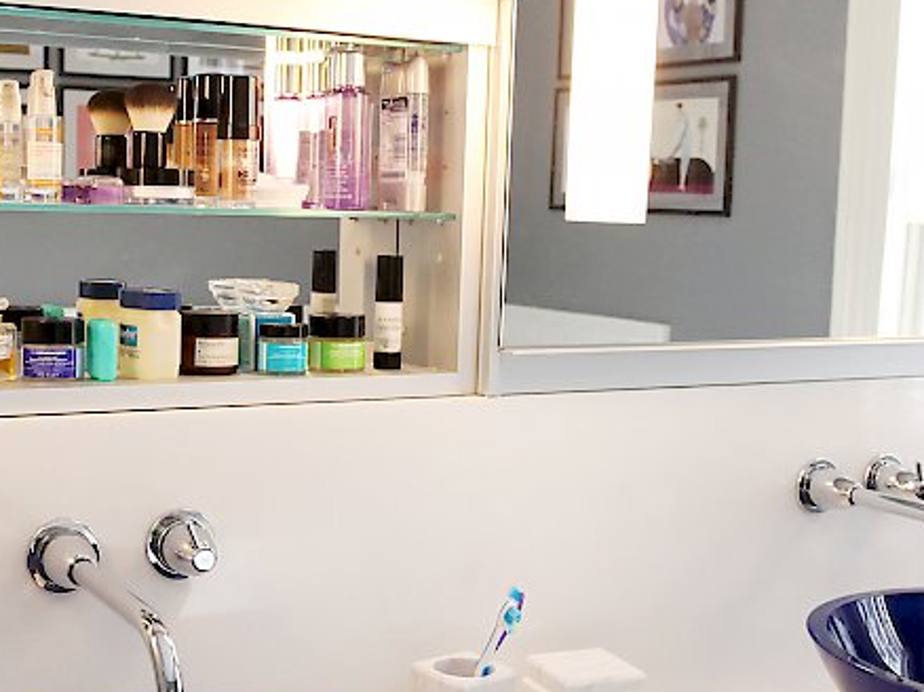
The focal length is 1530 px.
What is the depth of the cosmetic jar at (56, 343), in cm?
134.5
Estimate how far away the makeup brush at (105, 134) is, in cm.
134.9
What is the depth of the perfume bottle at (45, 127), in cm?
132.2
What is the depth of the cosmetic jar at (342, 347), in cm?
148.7
